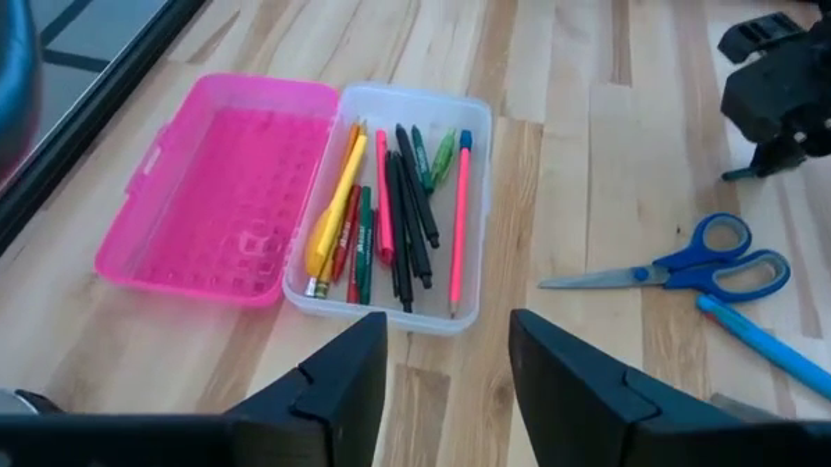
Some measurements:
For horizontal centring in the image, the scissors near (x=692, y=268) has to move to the left.
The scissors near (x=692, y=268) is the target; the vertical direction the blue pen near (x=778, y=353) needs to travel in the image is up.
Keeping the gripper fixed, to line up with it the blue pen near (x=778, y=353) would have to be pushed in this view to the left.
